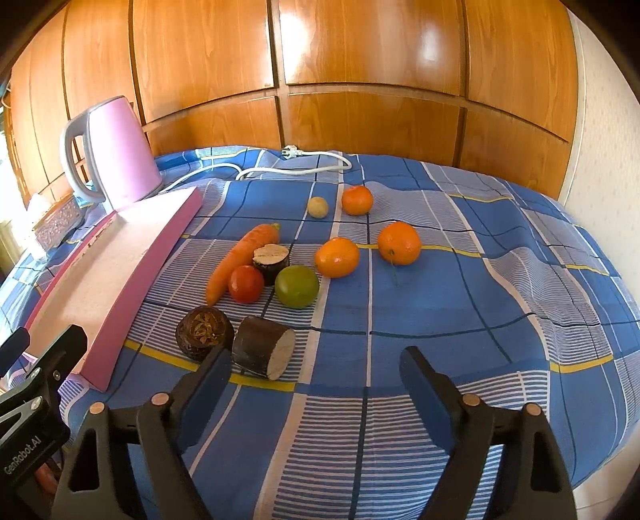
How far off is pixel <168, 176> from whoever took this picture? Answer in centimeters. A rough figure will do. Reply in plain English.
Its depth is about 47 centimetres.
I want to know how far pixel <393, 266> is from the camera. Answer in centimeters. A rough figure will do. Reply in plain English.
22 centimetres from the camera.
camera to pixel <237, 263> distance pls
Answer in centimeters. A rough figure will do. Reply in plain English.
Approximately 20 centimetres.
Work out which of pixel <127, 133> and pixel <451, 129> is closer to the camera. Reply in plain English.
Closer: pixel <127, 133>
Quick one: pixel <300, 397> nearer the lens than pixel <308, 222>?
yep
